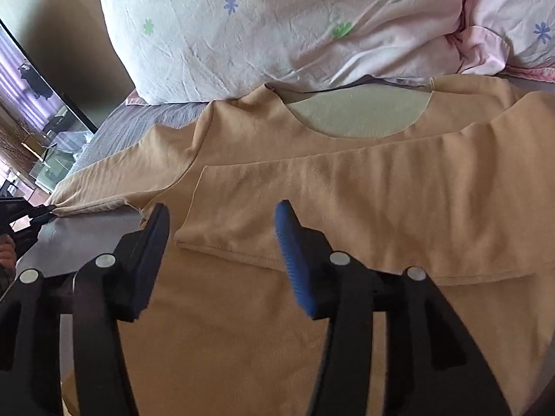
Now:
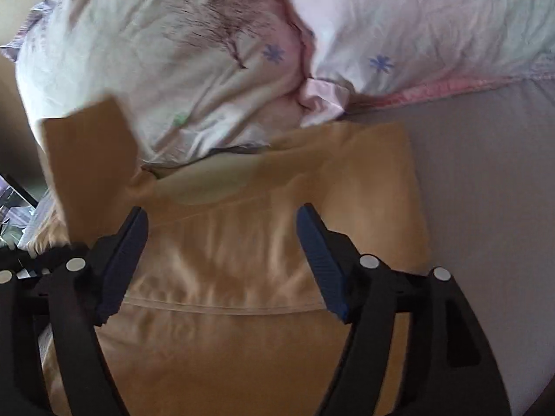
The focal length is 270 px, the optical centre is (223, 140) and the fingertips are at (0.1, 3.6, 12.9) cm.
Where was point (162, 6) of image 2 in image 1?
out of view
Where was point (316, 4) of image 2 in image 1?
out of view
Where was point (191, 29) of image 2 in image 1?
out of view
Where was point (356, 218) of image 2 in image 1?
[534, 184]
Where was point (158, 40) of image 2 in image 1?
out of view
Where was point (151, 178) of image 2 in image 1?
[276, 100]
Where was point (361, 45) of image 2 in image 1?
[531, 7]
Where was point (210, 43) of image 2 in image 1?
out of view
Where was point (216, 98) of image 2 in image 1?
[387, 16]
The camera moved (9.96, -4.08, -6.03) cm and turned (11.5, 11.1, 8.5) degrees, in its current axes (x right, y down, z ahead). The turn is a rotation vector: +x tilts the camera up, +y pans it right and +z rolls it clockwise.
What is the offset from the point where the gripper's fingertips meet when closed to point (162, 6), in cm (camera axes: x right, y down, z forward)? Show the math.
Same point in image 1: out of view, so can't triangulate
Depth ≈ 25.0 cm
Right of the camera ≈ -6.4 cm
Down from the camera ≈ -13.9 cm
Offset = (right, down, depth) − fingertips = (-6.4, -13.9, 25.0) − (0.1, 3.6, 12.9) = (-6.5, -17.5, 12.1) cm
Between the fingers? no
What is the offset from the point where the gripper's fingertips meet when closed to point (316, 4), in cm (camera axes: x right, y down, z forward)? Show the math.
Same point in image 1: out of view, so can't triangulate
Depth ≈ 24.3 cm
Right of the camera ≈ 9.6 cm
Down from the camera ≈ -14.2 cm
Offset = (right, down, depth) − fingertips = (9.6, -14.2, 24.3) − (0.1, 3.6, 12.9) = (9.5, -17.8, 11.4) cm
Between the fingers? no
